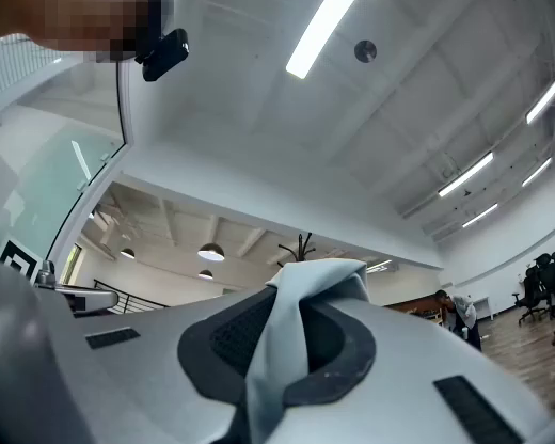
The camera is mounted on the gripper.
**How much distance separates the camera from the point at [390, 224]?**
About 3.02 meters from the camera.

**When you look at this picture and think about how far things are from the camera, which would you say is nearer, the clothing at [308, 288] or the point at [323, 234]?**
Should be the clothing at [308, 288].

**From this vantage point, how far off is the point at [211, 231]?**
4.82 meters.

